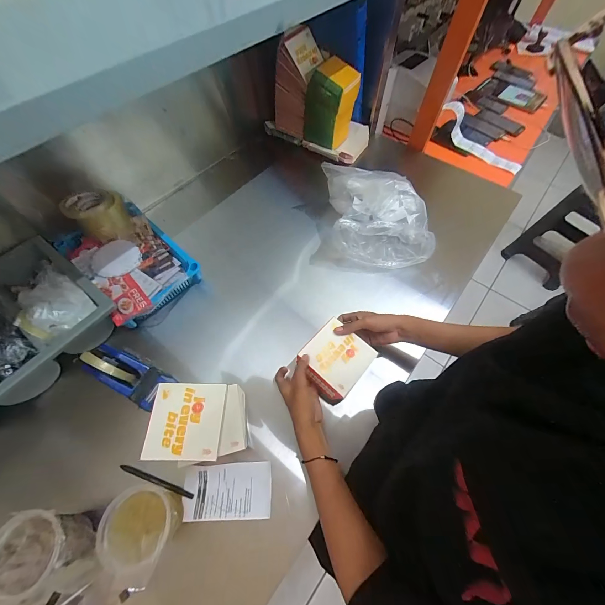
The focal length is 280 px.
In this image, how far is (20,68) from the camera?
1.602ft

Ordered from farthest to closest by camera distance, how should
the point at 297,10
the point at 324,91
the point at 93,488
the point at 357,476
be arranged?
the point at 324,91
the point at 93,488
the point at 297,10
the point at 357,476

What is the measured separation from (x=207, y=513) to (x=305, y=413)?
0.710 ft

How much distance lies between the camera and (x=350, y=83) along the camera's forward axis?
2.446ft

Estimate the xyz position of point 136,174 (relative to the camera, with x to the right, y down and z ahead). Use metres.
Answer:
(-0.423, -0.326, 0.714)

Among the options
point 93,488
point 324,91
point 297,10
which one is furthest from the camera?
point 324,91

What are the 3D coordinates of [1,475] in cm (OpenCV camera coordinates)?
(-56.0, 32.2, 52.2)

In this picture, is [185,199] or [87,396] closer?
[87,396]

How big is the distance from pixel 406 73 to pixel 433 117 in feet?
0.592

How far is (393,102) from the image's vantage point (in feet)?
3.089

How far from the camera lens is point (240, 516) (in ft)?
1.431

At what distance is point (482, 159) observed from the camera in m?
0.945

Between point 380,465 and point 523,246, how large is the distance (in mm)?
1798

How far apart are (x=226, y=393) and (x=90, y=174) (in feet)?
2.009

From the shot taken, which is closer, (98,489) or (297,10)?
(297,10)

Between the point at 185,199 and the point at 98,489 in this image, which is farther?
the point at 185,199

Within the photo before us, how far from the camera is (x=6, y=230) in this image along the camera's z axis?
625 mm

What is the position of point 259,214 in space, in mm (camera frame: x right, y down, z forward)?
(-126, -255, 815)

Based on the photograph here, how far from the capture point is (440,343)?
19.52 inches

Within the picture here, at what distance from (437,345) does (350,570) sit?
34.8cm

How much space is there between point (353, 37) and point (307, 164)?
14.34 inches

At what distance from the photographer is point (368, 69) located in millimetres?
853

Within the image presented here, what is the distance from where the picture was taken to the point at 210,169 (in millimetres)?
848
